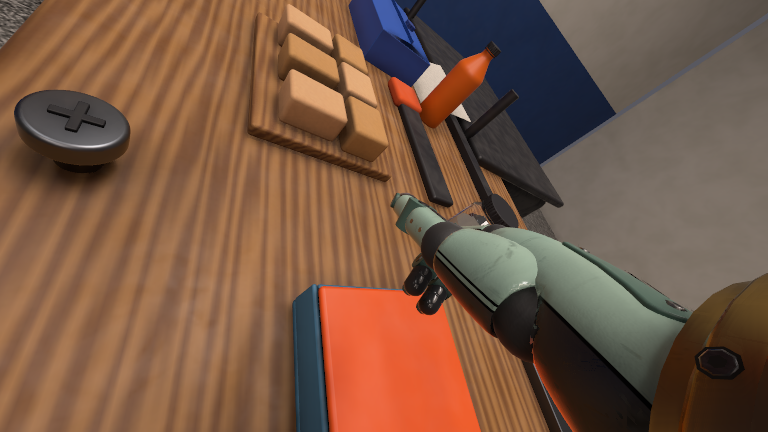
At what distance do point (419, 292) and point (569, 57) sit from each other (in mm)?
3559

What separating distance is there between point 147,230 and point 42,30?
219mm

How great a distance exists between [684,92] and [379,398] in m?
4.786

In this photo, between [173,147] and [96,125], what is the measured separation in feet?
0.253

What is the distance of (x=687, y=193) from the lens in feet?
10.115

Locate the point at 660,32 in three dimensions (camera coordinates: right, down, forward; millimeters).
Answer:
(2637, -1750, 2779)

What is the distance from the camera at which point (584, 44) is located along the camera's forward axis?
2728 millimetres

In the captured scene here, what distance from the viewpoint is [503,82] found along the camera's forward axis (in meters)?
2.906

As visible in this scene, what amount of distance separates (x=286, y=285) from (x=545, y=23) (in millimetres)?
3144

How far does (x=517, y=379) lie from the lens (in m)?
0.430

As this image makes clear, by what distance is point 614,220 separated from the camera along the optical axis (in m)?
3.522

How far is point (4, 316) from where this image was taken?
0.546 feet

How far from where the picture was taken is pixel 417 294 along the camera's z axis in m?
0.151

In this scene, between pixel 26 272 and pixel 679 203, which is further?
pixel 679 203

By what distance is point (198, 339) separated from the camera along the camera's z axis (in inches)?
8.53

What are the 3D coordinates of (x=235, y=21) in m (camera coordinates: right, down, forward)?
(-0.234, -0.306, 0.459)

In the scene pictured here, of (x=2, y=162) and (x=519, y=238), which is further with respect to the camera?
(x=2, y=162)

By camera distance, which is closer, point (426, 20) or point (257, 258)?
point (257, 258)

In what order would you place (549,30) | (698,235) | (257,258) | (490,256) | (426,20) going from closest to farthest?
(490,256) < (257,258) < (426,20) < (549,30) < (698,235)

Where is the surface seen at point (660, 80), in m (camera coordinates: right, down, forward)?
(3.141, -1.539, 3.311)

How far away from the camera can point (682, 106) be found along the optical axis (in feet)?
10.669

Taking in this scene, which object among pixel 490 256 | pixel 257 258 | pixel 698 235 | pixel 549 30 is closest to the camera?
pixel 490 256

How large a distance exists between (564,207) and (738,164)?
5.116 feet
